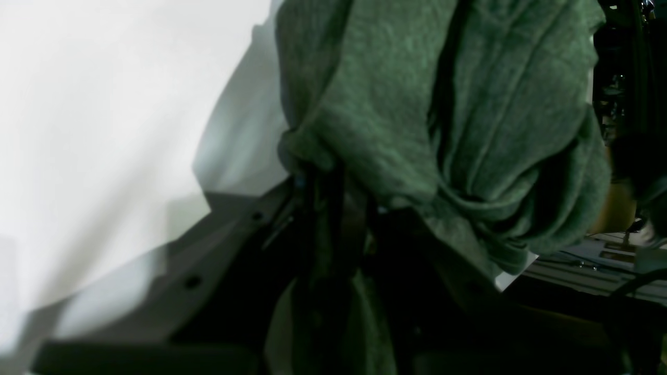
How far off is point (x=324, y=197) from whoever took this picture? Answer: About 96 millimetres
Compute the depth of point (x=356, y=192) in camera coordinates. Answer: About 90 millimetres
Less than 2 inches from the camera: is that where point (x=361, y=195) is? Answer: No
